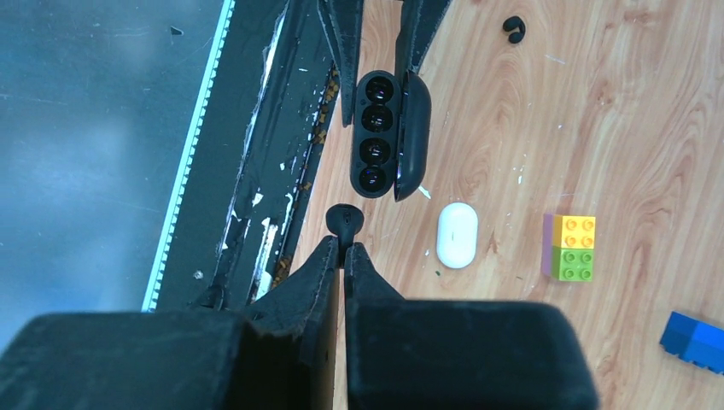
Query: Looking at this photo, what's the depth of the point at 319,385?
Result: 2.9 inches
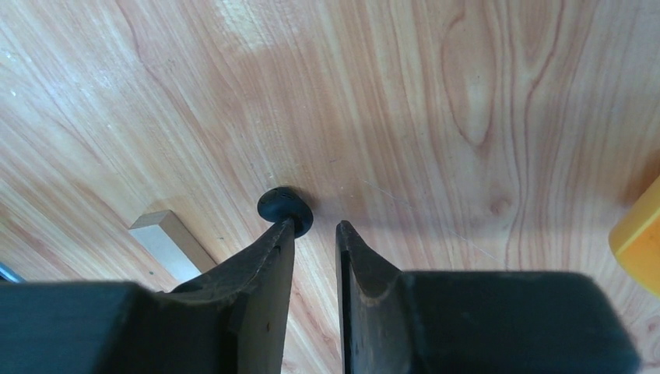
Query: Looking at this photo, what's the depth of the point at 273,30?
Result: 4.3 inches
